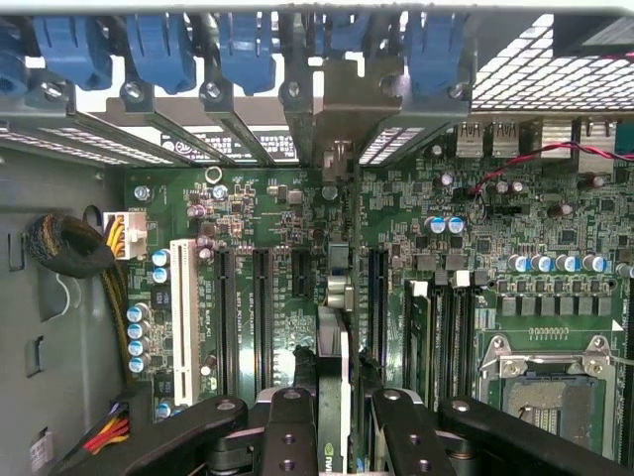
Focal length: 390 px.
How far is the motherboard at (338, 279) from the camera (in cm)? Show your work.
Physical size ≈ 27.3 cm
Edges: (129, 261), (627, 305)
Size in pixels = √((627 − 129)² + (305 − 261)²) = 500 px
Depth = focal length × physical size / size in pixels = 390 × 27.3 / 500 = 21.3 cm
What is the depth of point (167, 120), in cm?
11.1
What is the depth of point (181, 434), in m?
0.085
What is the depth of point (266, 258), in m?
0.209
